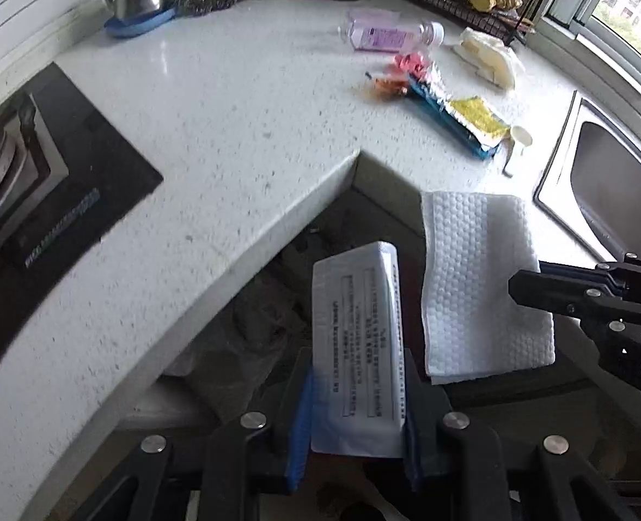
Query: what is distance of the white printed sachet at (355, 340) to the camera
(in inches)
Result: Its depth is about 3.6 in.
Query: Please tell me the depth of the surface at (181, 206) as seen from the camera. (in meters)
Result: I'd estimate 0.230 m.
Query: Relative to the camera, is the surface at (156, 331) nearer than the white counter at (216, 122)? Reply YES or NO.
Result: YES.
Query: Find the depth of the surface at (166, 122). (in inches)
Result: Roughly 10.5 in from the viewpoint.
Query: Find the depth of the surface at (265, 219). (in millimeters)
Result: Approximately 232 mm.
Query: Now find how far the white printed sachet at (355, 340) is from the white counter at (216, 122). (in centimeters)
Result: They're about 25.3 cm apart.
